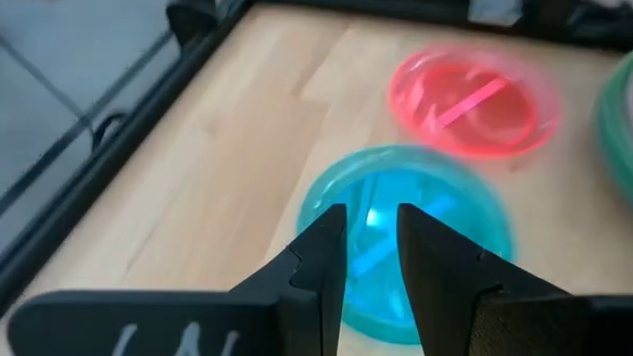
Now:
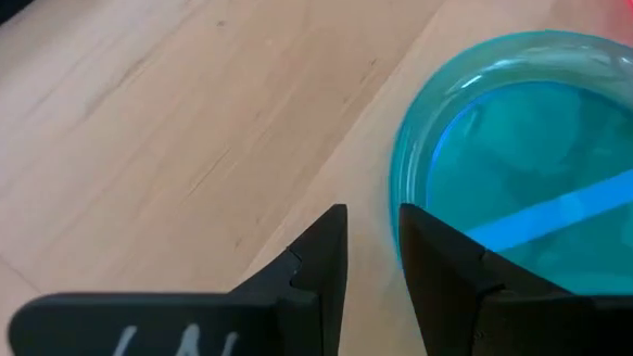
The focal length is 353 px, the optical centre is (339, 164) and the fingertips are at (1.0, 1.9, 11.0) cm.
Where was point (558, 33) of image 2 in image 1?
[374, 147]
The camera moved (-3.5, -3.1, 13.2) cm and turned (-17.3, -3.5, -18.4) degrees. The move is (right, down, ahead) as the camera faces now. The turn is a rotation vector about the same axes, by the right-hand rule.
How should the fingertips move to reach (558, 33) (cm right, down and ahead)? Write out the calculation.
In image 1: (374, 147)
Lens distortion: small
Corrected for the turn = (374, 147) rotated by (17.3, 3.5, 18.4) degrees = (420, 53)
Shift in x = 420 - 558 = -138 px
Pixels from centre = 420 - 339 = 81 px
Depth = (focal length * move right - pixels from centre * move ahead) / shift = (353 * (-3.5) - 81 * 13.2) / (-138) = (-1235.5 - 1069.2) / (-138) = -2304.7 / (-138) = 16.7 cm
Right of the camera ≈ 10.5 cm
Down from the camera ≈ -6.3 cm
Offset = (right, down, depth) - fingertips = (10.5, -6.3, 16.7) - (1.0, 1.9, 11.0) = (9.5, -8.2, 5.7) cm
Between the fingers? no
